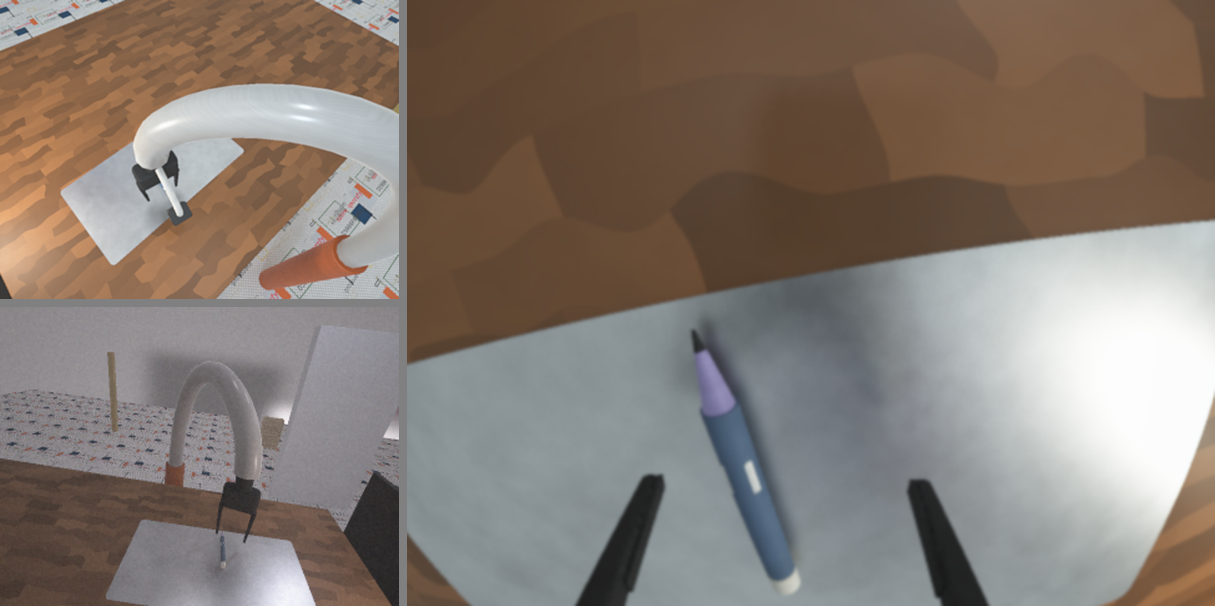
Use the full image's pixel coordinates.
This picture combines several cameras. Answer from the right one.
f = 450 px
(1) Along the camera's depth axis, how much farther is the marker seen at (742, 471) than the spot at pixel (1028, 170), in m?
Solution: 0.020 meters
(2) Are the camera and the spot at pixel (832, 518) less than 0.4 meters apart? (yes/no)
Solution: yes
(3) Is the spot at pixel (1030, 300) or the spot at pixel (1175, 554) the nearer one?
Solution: the spot at pixel (1030, 300)
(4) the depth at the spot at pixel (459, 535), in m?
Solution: 0.177 meters
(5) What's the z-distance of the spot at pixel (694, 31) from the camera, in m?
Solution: 0.104 meters
